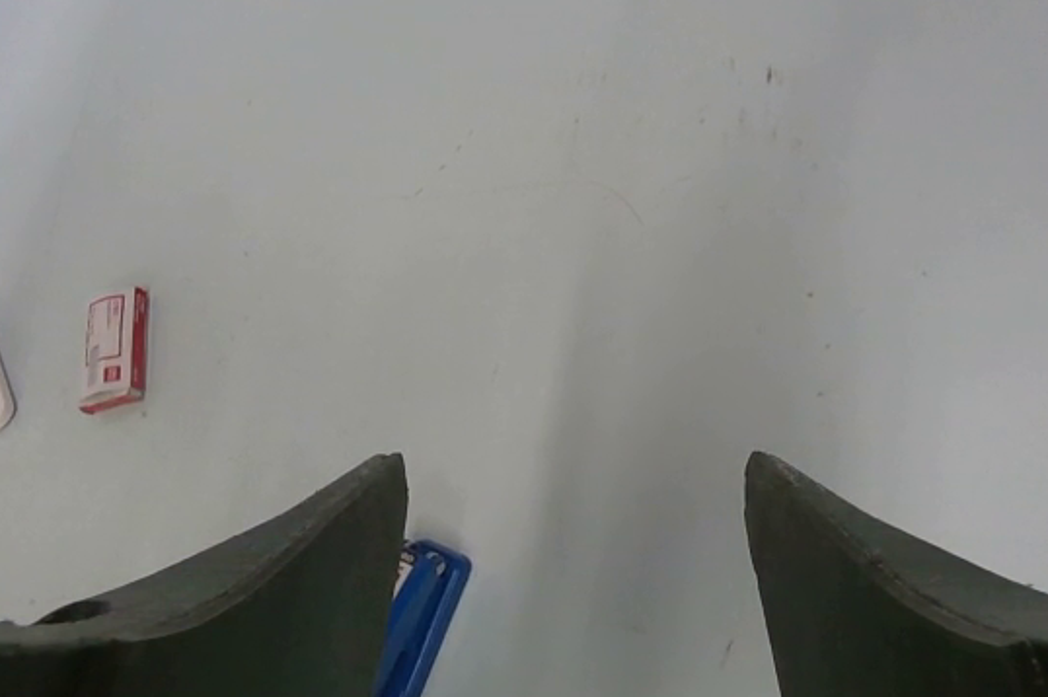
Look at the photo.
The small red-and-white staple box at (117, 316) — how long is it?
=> ~7.3 centimeters
